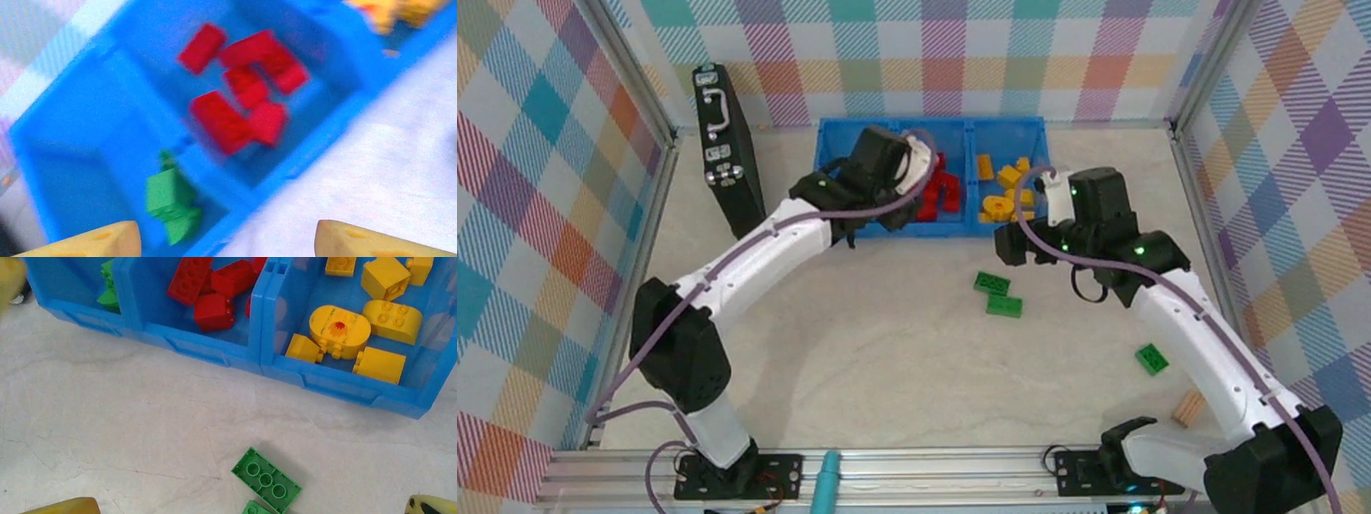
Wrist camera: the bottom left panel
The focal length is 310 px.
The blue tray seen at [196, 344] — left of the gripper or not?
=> yep
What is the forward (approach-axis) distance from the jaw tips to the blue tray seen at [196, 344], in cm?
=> 24.5 cm
